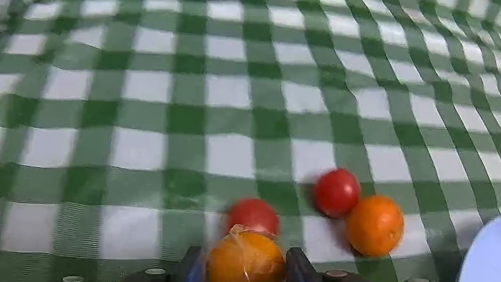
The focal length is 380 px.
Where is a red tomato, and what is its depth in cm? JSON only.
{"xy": [253, 215], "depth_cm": 20.6}
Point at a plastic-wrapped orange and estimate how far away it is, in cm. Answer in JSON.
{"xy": [245, 273], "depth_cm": 14.3}
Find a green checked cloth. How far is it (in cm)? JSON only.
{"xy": [258, 55], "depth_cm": 31.8}
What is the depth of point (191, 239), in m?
0.211
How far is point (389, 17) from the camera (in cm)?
40.0
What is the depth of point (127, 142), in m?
0.237
